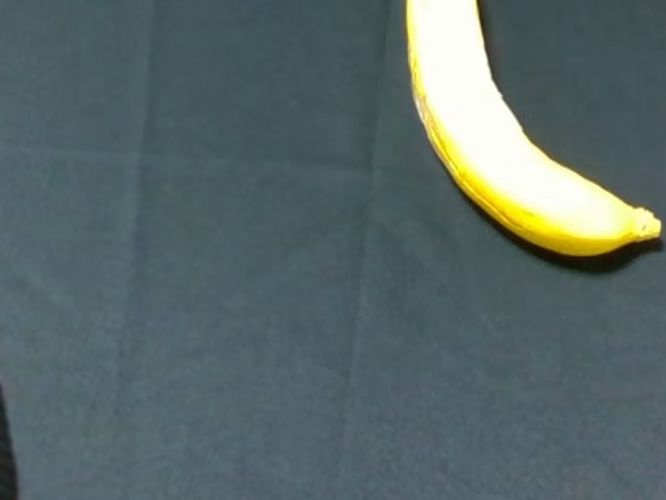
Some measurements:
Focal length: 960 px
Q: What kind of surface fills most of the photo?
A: Dark blue-grey cloth with creases
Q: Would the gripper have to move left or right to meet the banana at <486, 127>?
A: right
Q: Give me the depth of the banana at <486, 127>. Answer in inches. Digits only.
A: 15.2
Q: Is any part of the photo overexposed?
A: Yes, the upper side of the fruit is so bright that it is washed out to white.
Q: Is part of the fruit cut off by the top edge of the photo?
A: Yes, one end of it runs out of view at the top.
